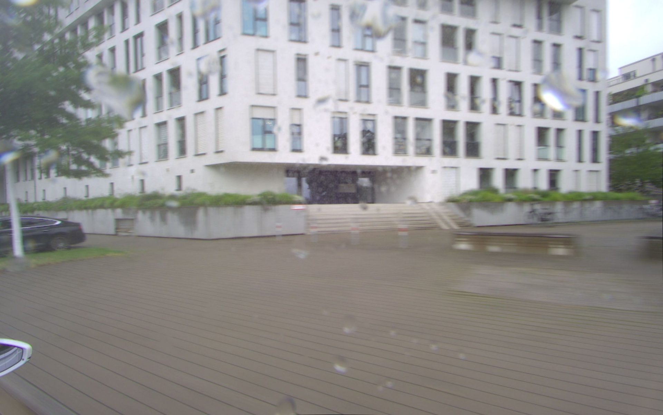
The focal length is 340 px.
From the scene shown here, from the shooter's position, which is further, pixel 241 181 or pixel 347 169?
pixel 347 169

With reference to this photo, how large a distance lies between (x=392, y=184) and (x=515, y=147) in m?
8.71

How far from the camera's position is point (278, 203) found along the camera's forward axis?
50.7ft

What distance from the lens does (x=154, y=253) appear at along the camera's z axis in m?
11.3

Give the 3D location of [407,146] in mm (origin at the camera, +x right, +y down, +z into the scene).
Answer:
(4701, -3996, 21064)

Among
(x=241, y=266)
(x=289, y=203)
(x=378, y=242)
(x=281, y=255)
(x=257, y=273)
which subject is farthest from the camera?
(x=289, y=203)

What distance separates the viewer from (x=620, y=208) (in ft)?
71.9

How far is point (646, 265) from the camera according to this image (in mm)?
7424

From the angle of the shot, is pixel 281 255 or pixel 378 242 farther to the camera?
pixel 378 242

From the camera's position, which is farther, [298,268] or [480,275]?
[298,268]

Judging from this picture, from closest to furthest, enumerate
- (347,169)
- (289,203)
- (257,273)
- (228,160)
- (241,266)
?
(257,273), (241,266), (289,203), (228,160), (347,169)

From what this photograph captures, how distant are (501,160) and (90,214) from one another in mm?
26147

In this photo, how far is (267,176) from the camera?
2022 centimetres

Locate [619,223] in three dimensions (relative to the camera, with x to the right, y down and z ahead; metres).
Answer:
(16.71, 0.56, 19.68)

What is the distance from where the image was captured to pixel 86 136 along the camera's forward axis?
9.58m

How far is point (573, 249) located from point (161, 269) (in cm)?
1038

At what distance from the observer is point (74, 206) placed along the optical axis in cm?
2105

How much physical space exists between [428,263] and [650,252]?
5.06 metres

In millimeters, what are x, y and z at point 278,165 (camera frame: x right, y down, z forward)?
(-3173, -2794, 20203)

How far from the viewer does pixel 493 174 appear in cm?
2304

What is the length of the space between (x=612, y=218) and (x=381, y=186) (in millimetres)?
14647

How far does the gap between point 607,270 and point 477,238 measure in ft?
10.4

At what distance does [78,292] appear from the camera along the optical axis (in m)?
6.47
